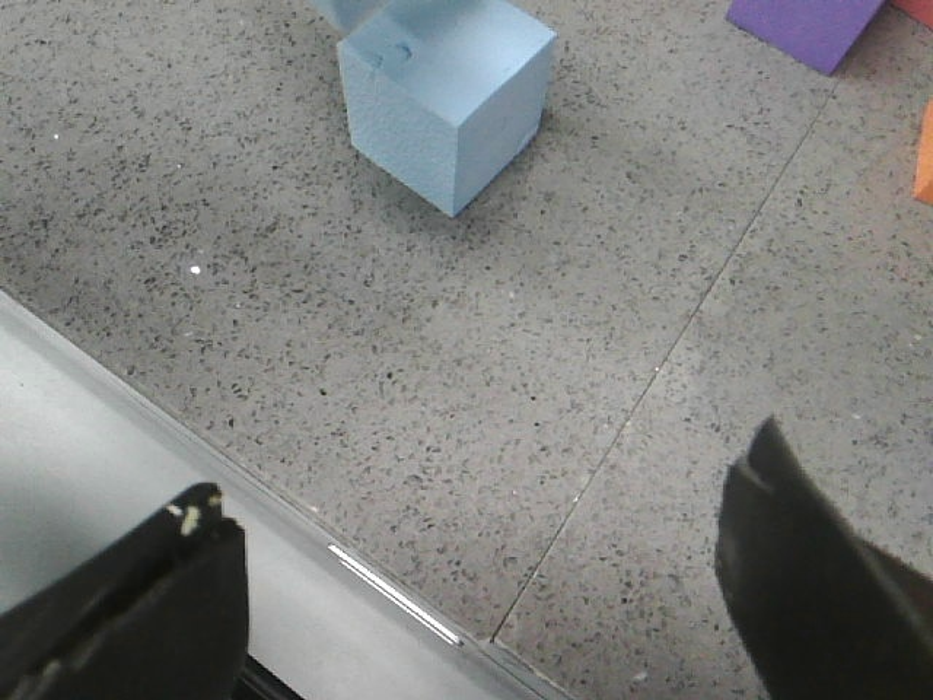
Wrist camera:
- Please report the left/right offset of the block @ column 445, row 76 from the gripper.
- left by 1.0 centimetres
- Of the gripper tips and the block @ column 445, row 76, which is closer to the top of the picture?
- the block @ column 445, row 76
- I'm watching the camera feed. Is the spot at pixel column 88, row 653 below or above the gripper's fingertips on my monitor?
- below
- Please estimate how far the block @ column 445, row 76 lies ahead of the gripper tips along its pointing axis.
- 18.1 centimetres
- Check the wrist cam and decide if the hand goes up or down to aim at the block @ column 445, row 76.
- up
